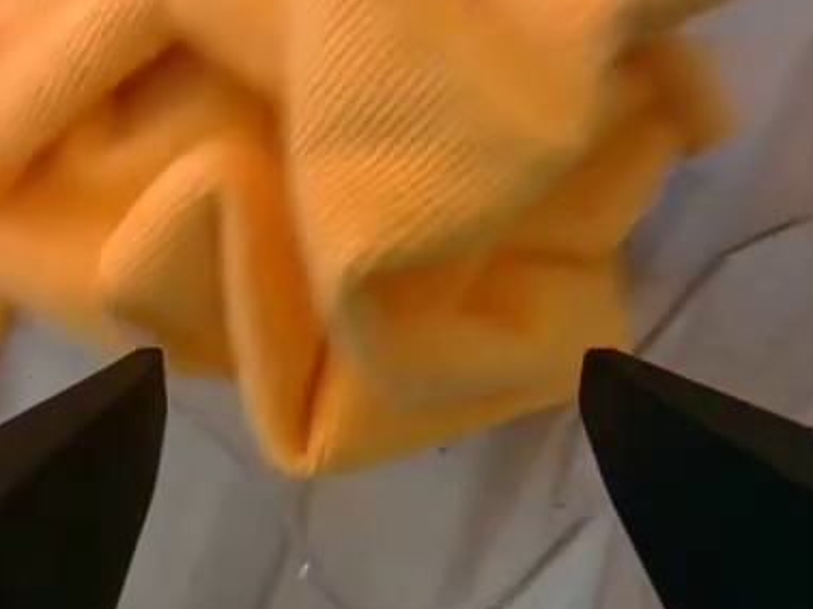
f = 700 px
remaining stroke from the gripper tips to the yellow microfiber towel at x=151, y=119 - 8.4 cm
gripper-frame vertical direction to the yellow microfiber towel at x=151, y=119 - Up
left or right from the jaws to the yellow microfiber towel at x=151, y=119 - Left
